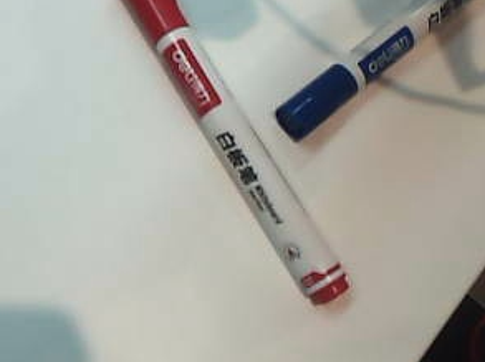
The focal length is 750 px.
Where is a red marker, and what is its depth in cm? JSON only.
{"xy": [303, 252], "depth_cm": 26.6}
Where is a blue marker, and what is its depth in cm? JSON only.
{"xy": [384, 47], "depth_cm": 29.3}
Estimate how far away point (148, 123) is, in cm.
27.5
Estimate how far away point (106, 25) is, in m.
0.280
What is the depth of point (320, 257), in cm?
26.6
